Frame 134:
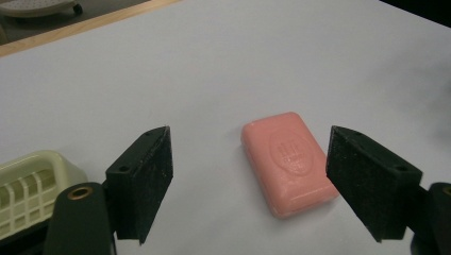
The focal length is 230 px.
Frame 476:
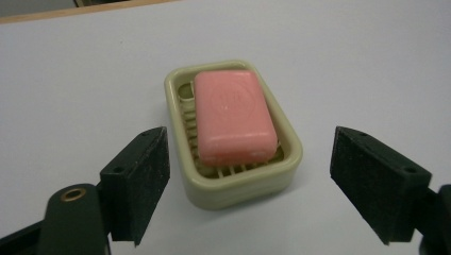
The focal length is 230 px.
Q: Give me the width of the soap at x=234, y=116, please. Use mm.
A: 53
